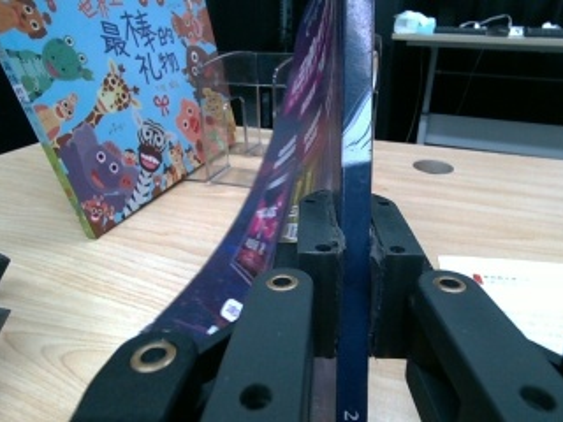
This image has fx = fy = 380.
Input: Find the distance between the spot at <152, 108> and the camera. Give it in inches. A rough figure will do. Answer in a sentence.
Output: In camera coordinates, the spot at <152, 108> has a depth of 15in.
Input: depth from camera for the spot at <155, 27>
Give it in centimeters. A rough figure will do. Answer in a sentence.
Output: The spot at <155, 27> is at a depth of 40cm.
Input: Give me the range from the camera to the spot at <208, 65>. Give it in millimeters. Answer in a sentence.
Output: The camera sees the spot at <208, 65> at a depth of 459mm.
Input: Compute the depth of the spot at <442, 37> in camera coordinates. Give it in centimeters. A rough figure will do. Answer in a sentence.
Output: From where the picture was taken, the spot at <442, 37> is about 131cm away.
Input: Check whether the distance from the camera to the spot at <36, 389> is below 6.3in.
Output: No.
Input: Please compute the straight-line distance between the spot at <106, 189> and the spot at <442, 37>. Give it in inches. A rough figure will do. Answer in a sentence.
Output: The real-world distance between the spot at <106, 189> and the spot at <442, 37> is approximately 53in.
